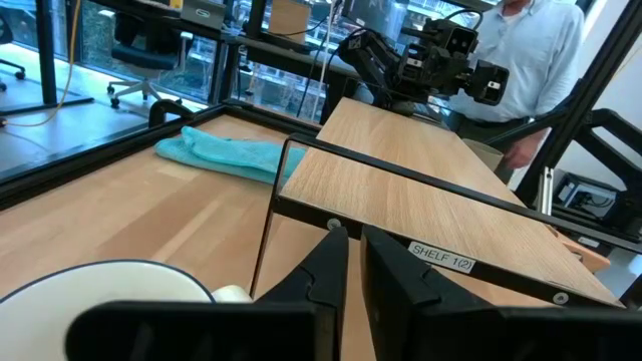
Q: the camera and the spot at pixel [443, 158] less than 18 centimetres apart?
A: no
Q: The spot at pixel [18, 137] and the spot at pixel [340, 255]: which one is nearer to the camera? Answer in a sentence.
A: Of the spot at pixel [18, 137] and the spot at pixel [340, 255], nearest the camera position is the spot at pixel [340, 255].
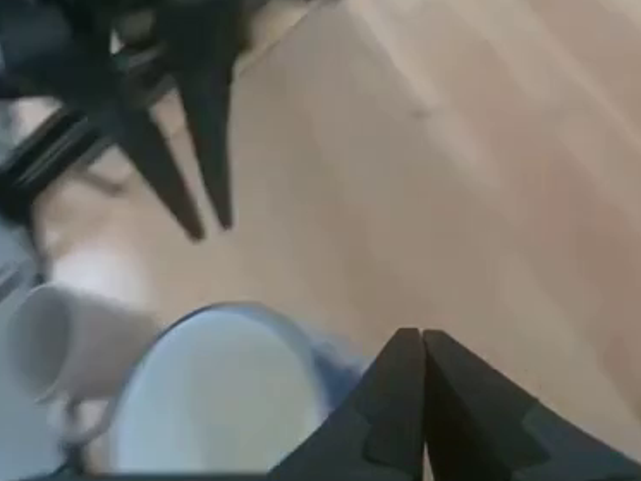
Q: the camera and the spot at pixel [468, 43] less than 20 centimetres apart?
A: no
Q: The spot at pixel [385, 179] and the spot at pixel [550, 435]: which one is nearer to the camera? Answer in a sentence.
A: Of the spot at pixel [385, 179] and the spot at pixel [550, 435], nearest the camera position is the spot at pixel [550, 435].
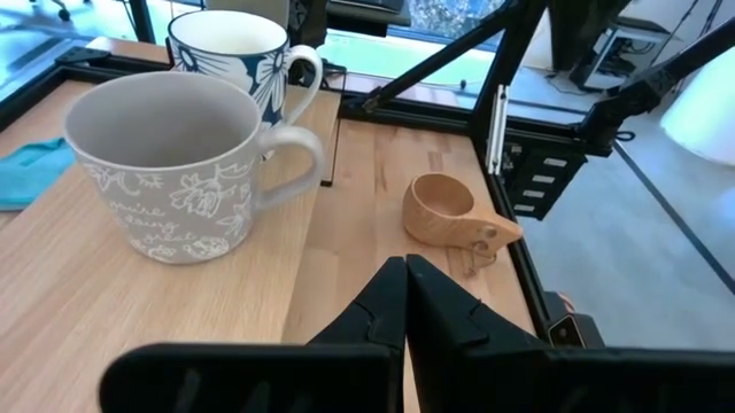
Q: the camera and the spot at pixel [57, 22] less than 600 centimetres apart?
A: yes
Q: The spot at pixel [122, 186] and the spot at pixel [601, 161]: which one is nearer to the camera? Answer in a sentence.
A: Of the spot at pixel [122, 186] and the spot at pixel [601, 161], nearest the camera position is the spot at pixel [122, 186].
